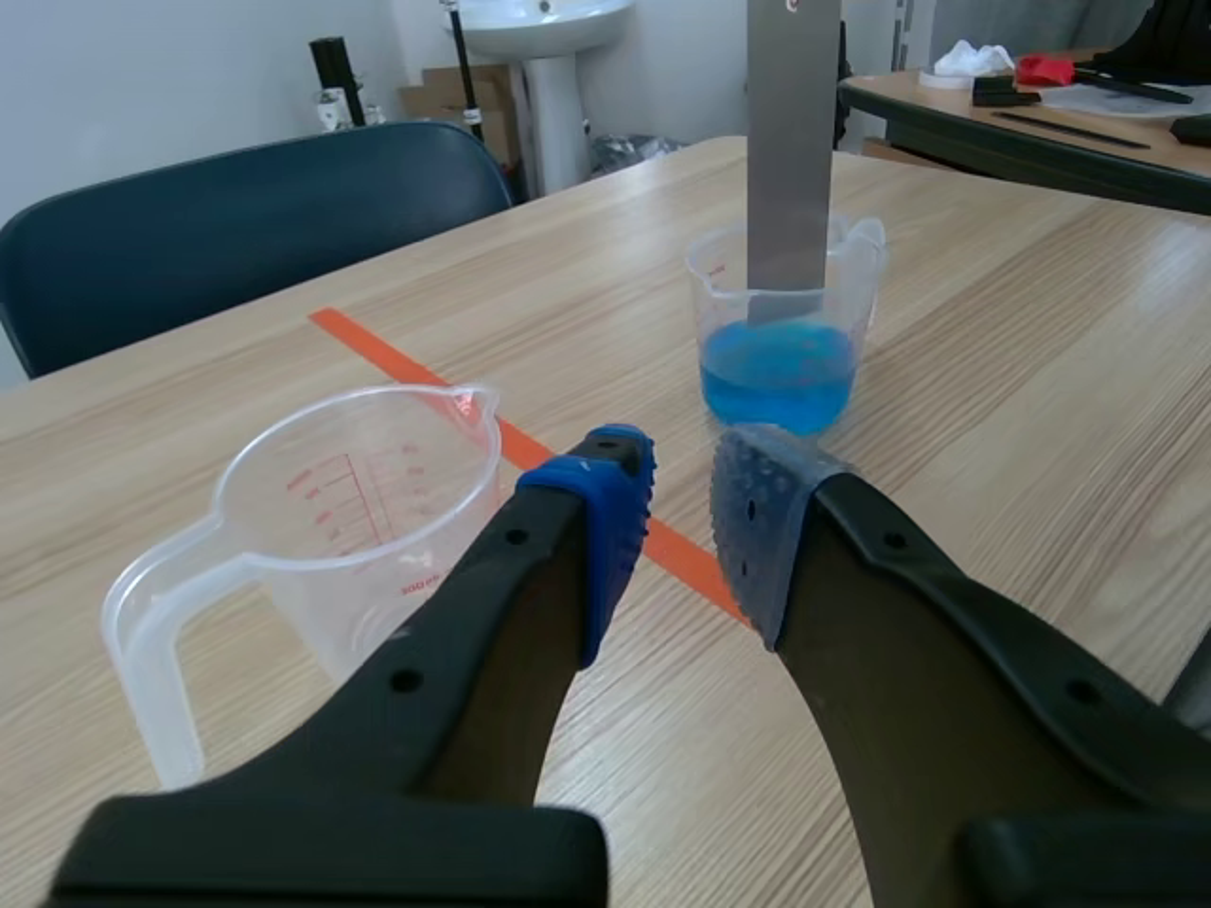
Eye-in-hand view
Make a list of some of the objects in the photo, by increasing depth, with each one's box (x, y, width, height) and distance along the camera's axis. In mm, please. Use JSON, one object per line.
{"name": "clear plastic measuring cup", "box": [102, 386, 399, 401], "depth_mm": 287}
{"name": "metal ruler", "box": [747, 0, 95, 325], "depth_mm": 308}
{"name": "orange tape strip", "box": [310, 308, 436, 314], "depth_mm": 321}
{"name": "clear plastic measuring cup", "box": [687, 216, 200, 219], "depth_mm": 344}
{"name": "blue liquid", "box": [702, 322, 155, 113], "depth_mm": 345}
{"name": "dark blue chair", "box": [0, 123, 511, 253], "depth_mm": 565}
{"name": "red cloth", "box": [1016, 55, 59, 32], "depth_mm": 876}
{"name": "white crumpled tissue", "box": [921, 40, 93, 49], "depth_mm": 881}
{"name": "cardboard box", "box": [399, 64, 123, 102], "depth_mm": 2244}

